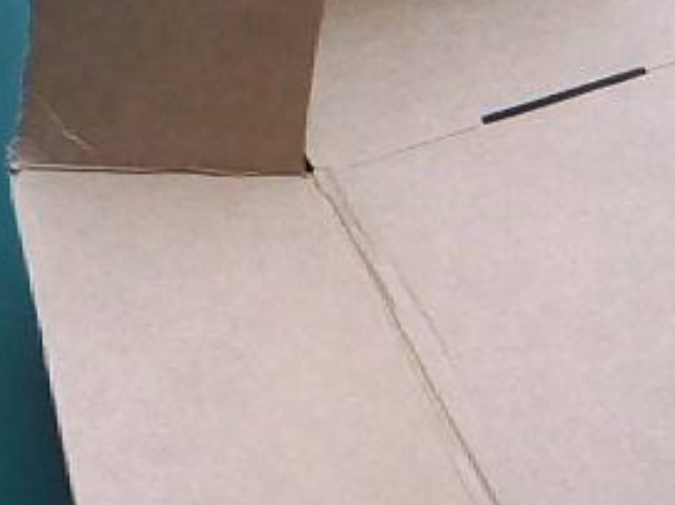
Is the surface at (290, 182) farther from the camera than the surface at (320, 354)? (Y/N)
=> Y.
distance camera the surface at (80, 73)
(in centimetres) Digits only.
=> 36.5
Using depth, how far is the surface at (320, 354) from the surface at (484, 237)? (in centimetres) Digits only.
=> 6.5
